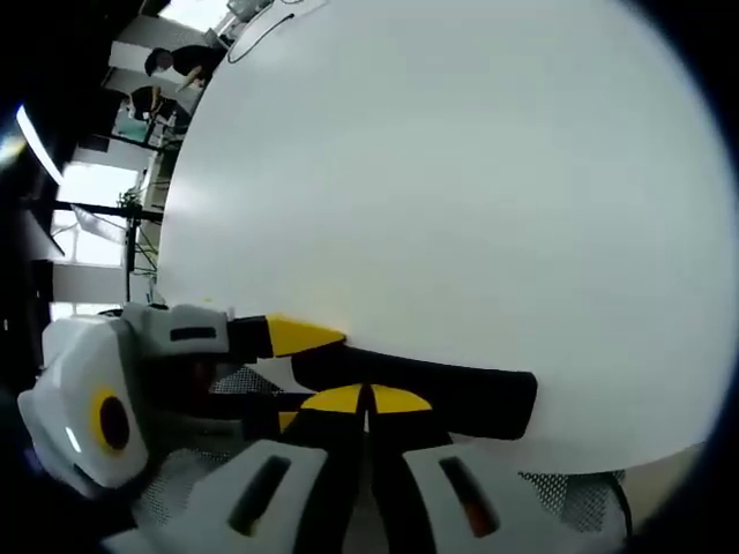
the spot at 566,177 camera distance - 8.9 cm
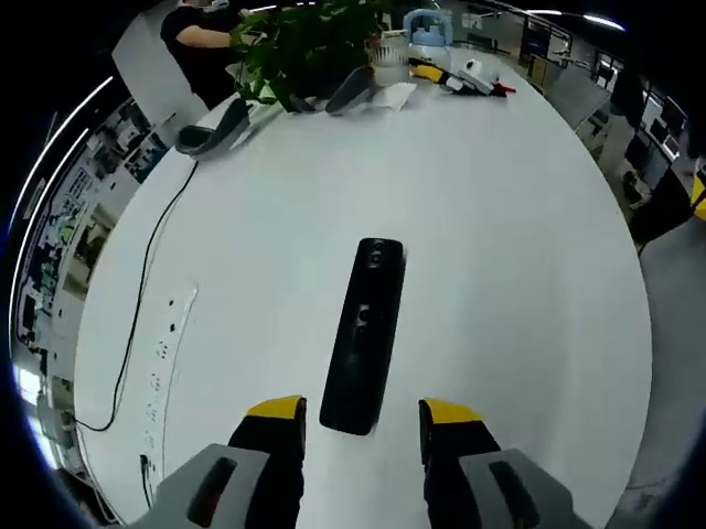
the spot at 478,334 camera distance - 16.1 cm
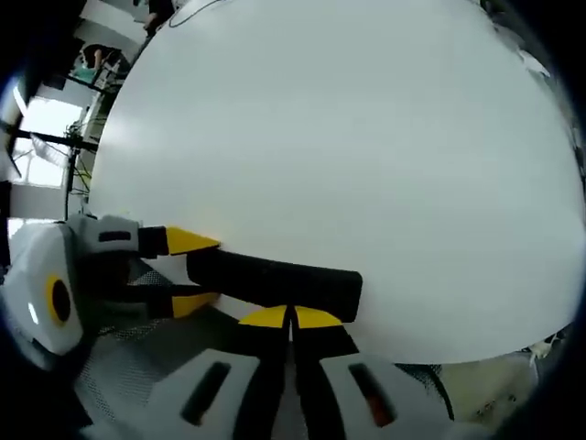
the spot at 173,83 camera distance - 21.2 cm
